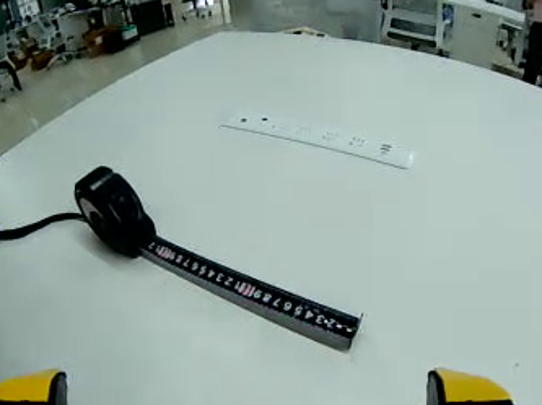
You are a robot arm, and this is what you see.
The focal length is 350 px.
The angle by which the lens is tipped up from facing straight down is 49°.
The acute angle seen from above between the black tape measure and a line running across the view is 27°.
